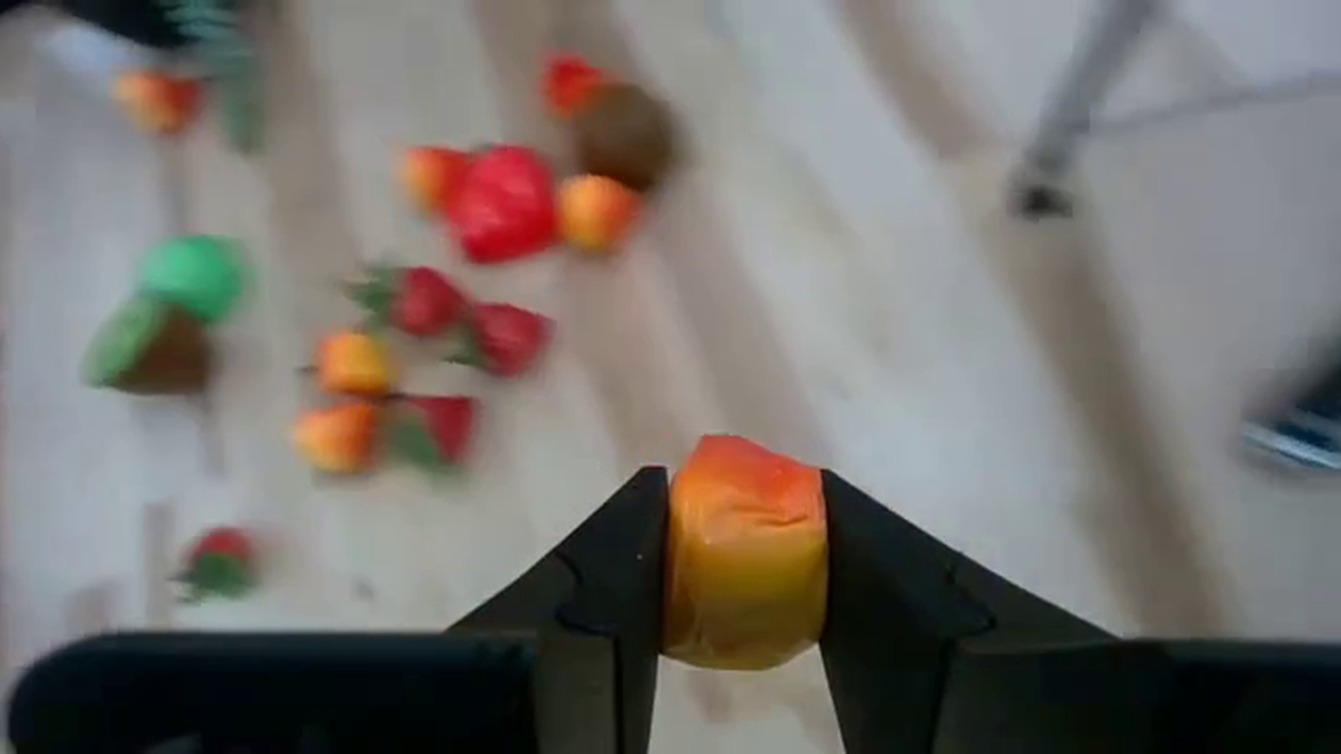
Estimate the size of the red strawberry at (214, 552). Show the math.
True size: about 2.9 cm
Opposite edges: (212, 527), (218, 596)
Size in the image = sqrt((218 - 212)^2 + (596 - 527)^2) = 69 px
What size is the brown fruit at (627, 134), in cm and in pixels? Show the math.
True size: about 4.9 cm
Opposite edges: (574, 115), (675, 152)
Size in the image = sqrt((675 - 574)^2 + (152 - 115)^2) = 108 px
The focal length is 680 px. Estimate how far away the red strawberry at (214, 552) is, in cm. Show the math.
Distance = focal length * true size / size in the image = 680 * 2.9 / 69 = 28.6 cm
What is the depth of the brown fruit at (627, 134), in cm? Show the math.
Distance = focal length * true size / size in the image = 680 * 4.9 / 108 = 30.9 cm
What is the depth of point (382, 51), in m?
0.382
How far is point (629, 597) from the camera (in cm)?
6.5
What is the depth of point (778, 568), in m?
0.087
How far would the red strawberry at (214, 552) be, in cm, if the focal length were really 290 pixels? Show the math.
Distance = focal length * true size / size in the image = 290 * 2.9 / 69 = 12.2 cm
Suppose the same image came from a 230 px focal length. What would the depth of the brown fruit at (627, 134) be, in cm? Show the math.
Distance = focal length * true size / size in the image = 230 * 4.9 / 108 = 10.4 cm
